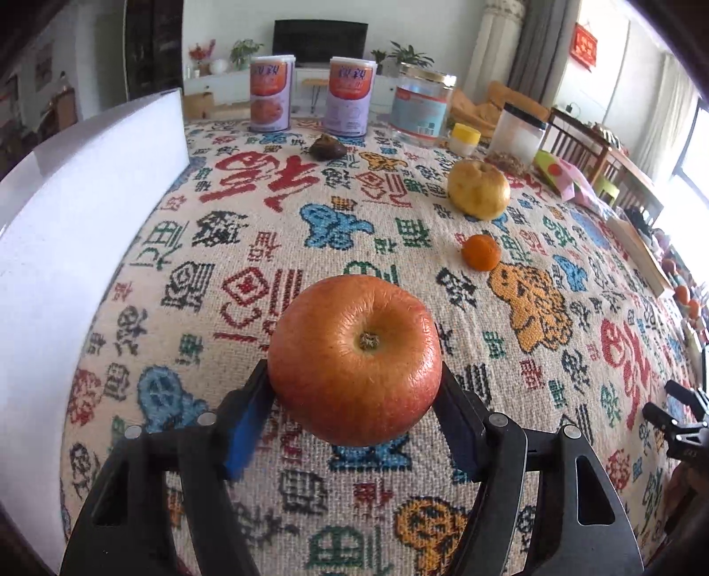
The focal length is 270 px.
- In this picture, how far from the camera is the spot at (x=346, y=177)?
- Looks like 26.8 centimetres.
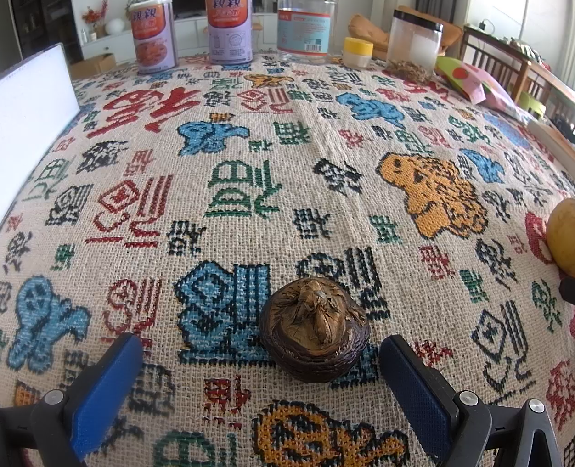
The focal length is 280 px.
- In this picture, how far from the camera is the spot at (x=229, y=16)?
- Looks like 29.2 centimetres.
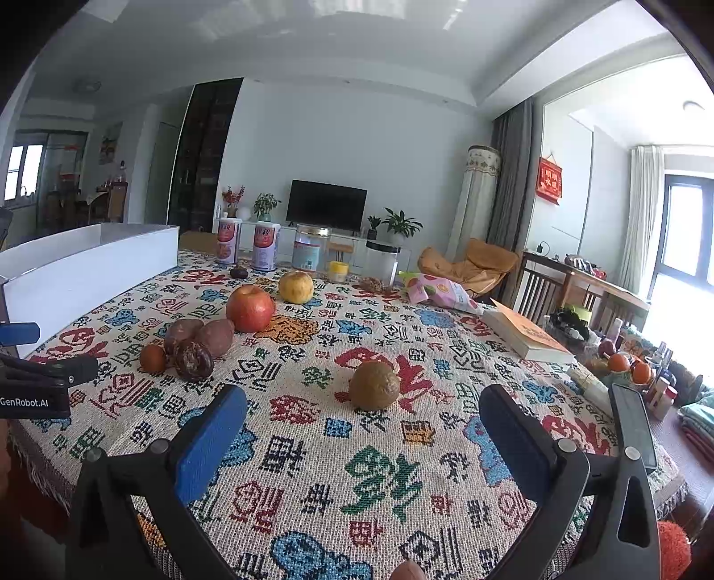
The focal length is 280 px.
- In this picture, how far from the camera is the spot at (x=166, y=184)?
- Looks like 305.7 centimetres.
